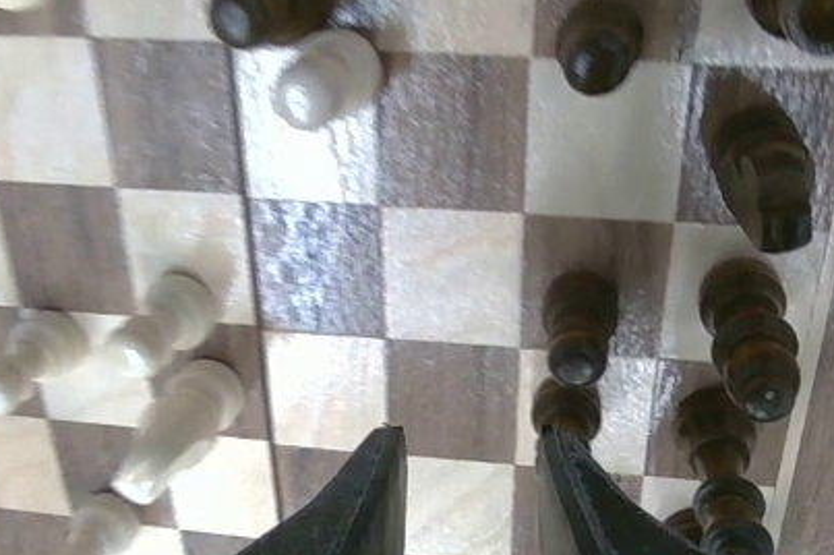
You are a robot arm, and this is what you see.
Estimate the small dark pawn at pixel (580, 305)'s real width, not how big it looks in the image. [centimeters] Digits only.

1.3

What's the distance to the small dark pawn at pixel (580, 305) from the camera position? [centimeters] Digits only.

17.7

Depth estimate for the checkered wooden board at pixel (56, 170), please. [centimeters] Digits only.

19.0

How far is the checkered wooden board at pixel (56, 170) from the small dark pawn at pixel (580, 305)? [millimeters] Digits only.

115

